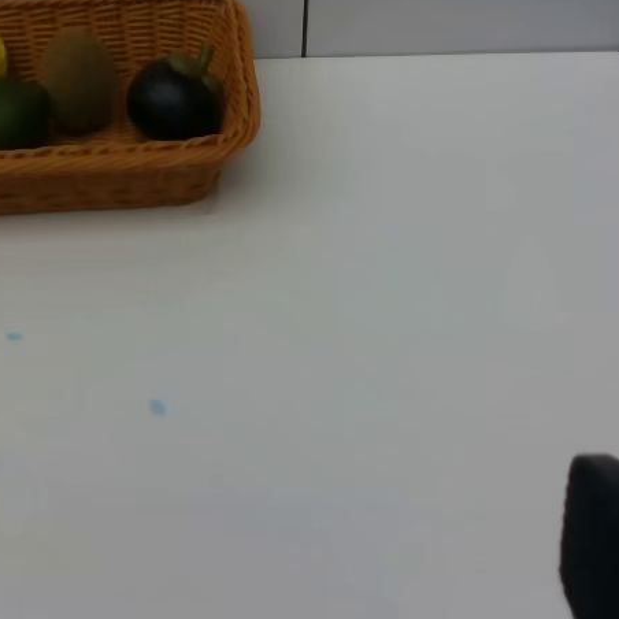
Query: If the kiwi is dragged toward the mangosteen, which side of the kiwi leads, right or left?
Result: right
Query: Turning the picture 90 degrees clockwise into portrait, which half would hold the kiwi, the bottom or top?
Result: top
Query: If the camera turned toward the mangosteen and badly overshot, from which edge of the view would the mangosteen leave, right or left?
Result: right
